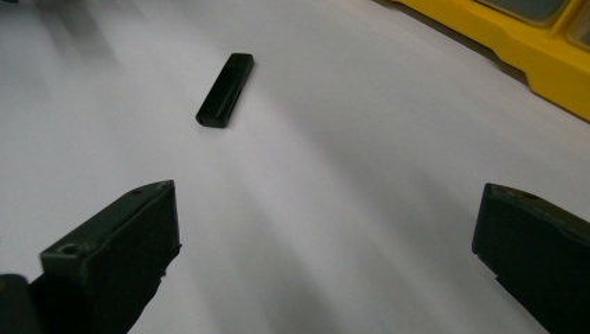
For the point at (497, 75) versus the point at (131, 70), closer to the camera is the point at (497, 75).
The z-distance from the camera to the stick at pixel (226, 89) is 187 mm.
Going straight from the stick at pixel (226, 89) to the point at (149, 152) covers 59 mm.
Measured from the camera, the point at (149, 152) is 178 mm away.
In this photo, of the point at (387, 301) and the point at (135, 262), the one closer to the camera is the point at (135, 262).
